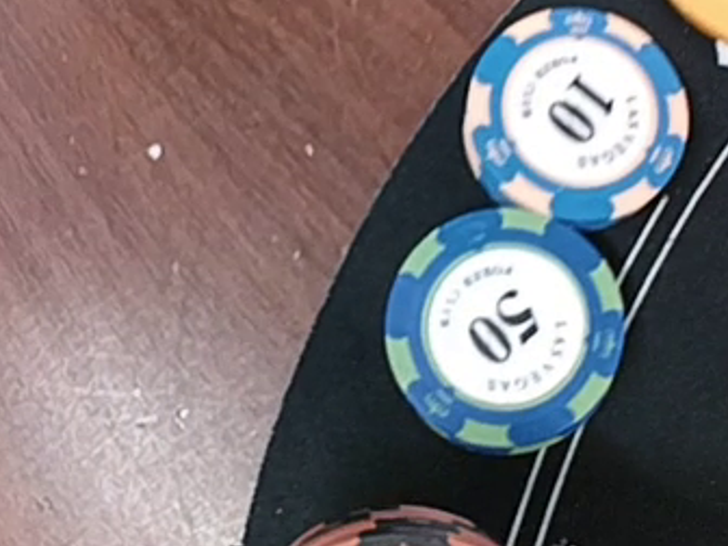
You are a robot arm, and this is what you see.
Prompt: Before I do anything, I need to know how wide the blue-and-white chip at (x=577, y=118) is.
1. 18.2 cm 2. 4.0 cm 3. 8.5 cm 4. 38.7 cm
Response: 2

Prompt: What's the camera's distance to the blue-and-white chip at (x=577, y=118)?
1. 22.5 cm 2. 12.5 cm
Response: 2

